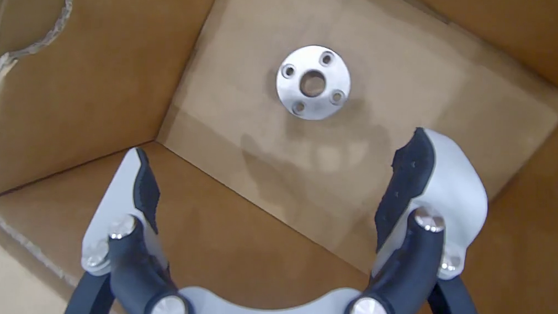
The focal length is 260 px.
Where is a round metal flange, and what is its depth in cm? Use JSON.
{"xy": [314, 76], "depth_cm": 21.7}
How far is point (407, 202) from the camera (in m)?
0.076
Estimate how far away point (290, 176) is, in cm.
24.3
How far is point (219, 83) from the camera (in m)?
0.245
